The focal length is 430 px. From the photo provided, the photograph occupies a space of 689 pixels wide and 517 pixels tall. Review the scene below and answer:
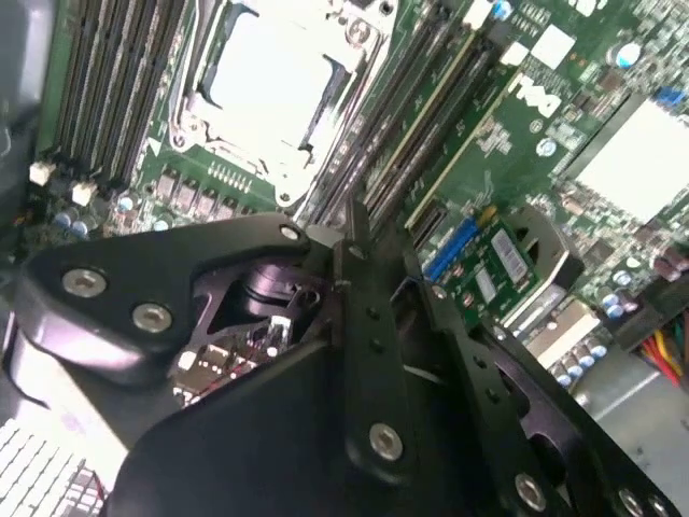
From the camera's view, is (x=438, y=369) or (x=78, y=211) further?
(x=78, y=211)

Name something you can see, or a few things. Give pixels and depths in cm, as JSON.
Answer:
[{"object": "processor socket", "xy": [273, 82], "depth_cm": 17.9}]

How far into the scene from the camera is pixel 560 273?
149 millimetres

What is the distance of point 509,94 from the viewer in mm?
183

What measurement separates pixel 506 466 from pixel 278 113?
0.160 meters

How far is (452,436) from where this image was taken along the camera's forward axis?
0.262 ft

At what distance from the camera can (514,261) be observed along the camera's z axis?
0.166 meters

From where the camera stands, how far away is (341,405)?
0.225ft

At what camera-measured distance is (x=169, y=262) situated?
0.273ft

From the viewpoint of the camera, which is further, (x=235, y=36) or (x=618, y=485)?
(x=235, y=36)

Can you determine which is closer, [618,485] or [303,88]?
[618,485]

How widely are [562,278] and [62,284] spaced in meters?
0.147

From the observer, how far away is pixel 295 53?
0.173m

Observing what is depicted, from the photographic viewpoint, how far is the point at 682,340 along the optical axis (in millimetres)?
206

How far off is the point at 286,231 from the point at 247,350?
0.156 meters

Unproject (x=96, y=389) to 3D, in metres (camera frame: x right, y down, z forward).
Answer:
(-0.038, 0.020, 0.064)

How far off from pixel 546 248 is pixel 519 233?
2.2 centimetres

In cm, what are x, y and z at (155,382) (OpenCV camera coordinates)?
(-3.0, 2.1, 6.8)
